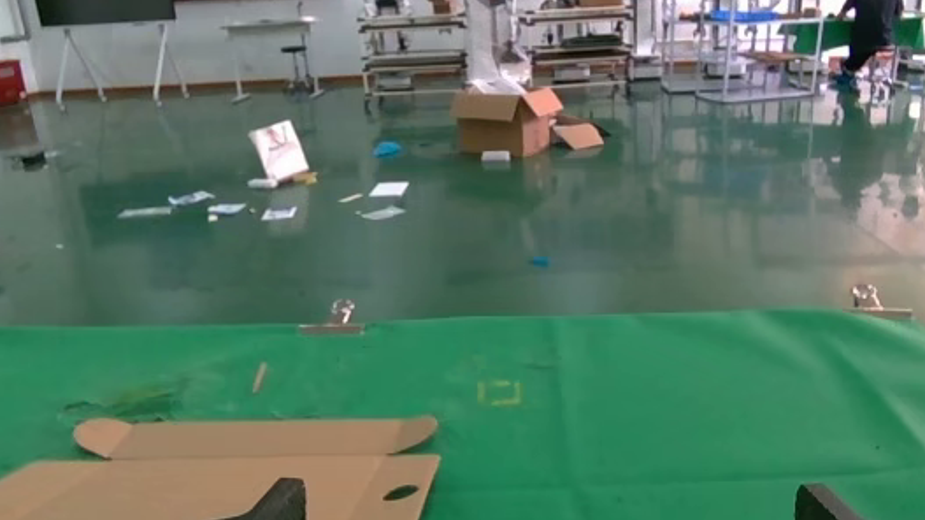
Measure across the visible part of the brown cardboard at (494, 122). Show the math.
True size ≈ 58.2 cm
Opposite edges: (459, 123), (548, 121)
Apparent size = sqrt((548 - 459)^2 + (123 - 121)^2) = 89 px
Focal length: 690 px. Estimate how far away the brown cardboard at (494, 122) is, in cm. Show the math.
Distance from the camera = focal length * true size / apparent size = 690 * 58.2 / 89 = 451.2 cm
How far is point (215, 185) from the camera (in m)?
4.209
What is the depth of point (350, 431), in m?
0.580
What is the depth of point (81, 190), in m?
4.151
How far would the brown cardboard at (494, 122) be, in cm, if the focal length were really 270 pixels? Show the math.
Distance from the camera = focal length * true size / apparent size = 270 * 58.2 / 89 = 176.6 cm
